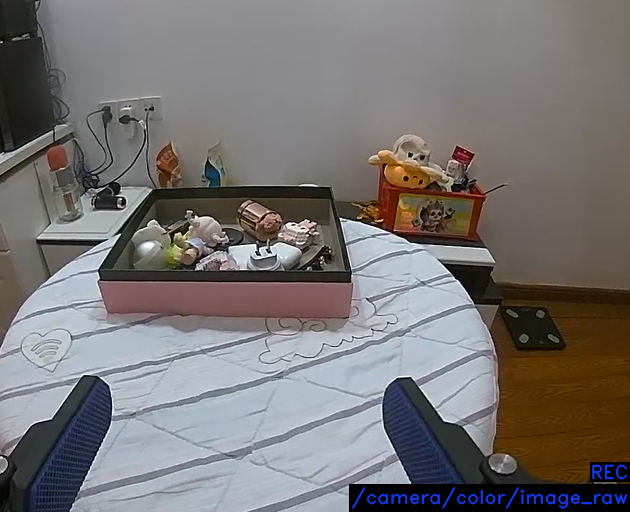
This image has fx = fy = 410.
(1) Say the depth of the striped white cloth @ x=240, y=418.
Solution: 12.9 inches
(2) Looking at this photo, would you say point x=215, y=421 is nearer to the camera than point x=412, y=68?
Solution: yes
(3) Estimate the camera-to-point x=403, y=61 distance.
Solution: 49.2 inches
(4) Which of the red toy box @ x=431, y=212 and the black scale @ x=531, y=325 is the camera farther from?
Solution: the black scale
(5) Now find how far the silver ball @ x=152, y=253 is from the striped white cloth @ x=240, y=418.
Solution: 9.8 inches
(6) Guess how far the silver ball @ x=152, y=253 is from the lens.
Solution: 18.7 inches
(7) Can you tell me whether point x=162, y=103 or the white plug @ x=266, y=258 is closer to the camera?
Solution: the white plug @ x=266, y=258
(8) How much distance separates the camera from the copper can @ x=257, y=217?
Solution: 22.3 inches
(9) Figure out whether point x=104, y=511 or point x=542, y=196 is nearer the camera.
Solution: point x=104, y=511
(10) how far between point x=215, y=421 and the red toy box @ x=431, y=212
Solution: 42.2 inches
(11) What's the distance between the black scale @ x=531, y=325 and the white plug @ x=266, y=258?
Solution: 57.5 inches
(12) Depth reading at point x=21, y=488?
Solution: 2.2 inches
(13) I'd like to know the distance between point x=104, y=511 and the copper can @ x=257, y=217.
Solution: 16.6 inches
